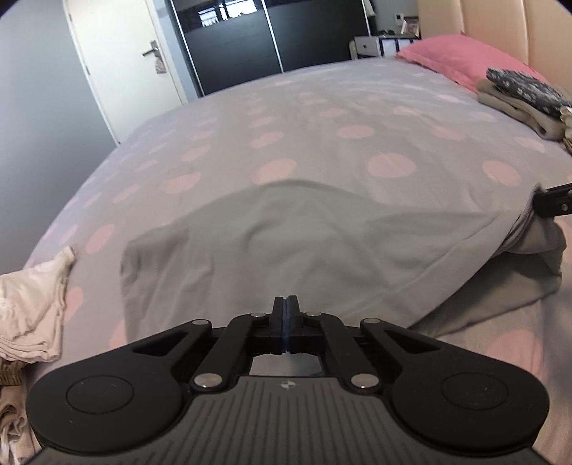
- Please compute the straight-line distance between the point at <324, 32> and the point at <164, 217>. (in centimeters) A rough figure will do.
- I get 245 cm.
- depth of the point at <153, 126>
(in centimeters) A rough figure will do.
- Looks like 113 cm.
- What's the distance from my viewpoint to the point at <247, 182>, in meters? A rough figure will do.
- Around 0.40 m.
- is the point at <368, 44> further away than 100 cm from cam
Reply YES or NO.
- YES
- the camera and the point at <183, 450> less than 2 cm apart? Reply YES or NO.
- NO
